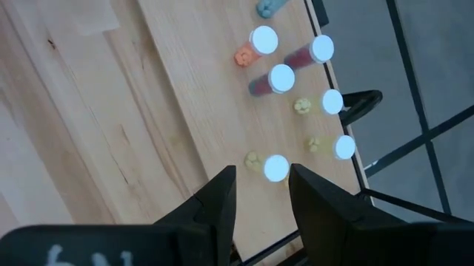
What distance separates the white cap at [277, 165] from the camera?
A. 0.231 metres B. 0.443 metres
A
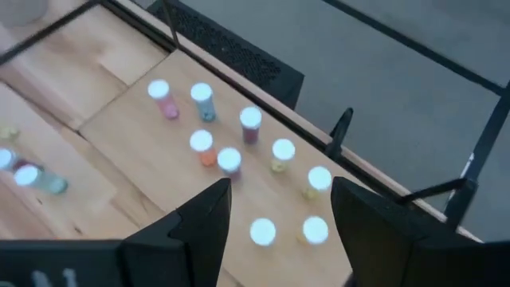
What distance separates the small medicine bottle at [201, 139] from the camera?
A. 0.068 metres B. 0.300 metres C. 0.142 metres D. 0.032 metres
B
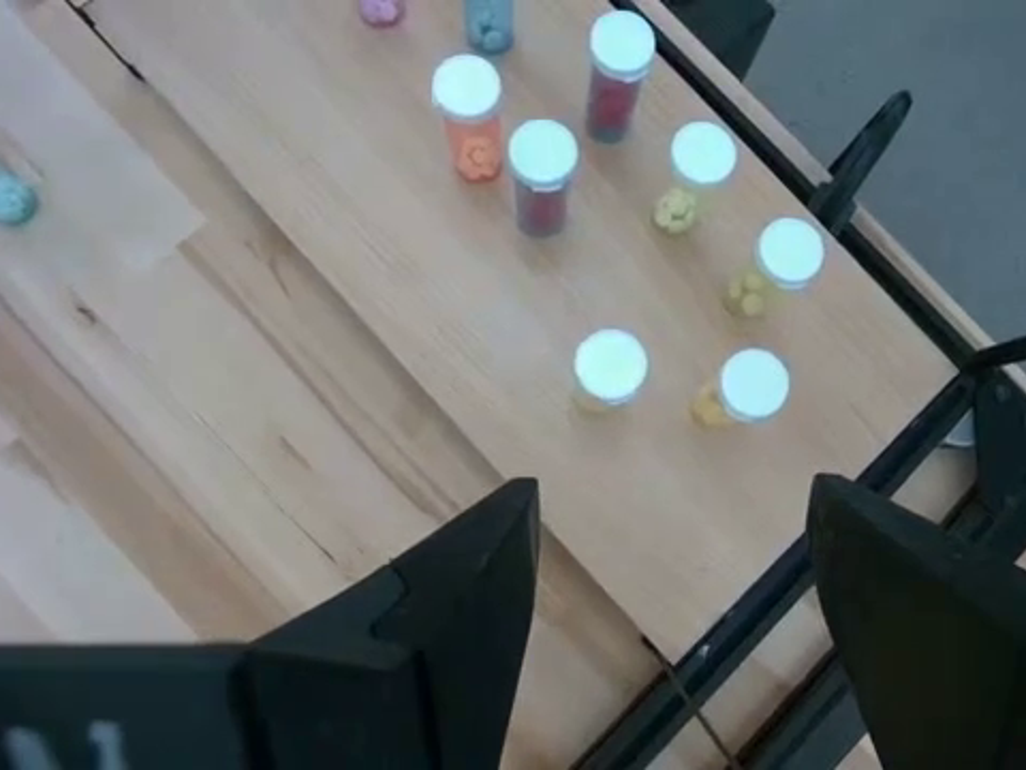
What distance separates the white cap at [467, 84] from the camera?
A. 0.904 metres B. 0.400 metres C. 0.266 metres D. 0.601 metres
C
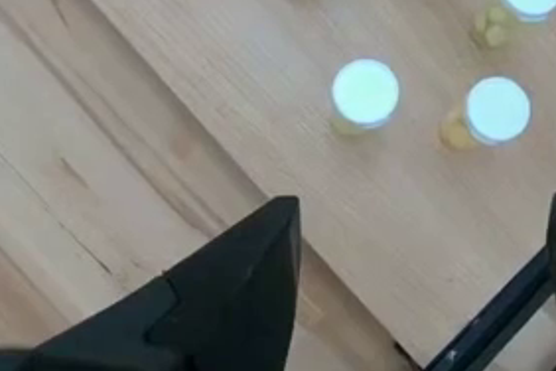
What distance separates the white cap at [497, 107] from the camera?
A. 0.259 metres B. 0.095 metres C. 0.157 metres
A
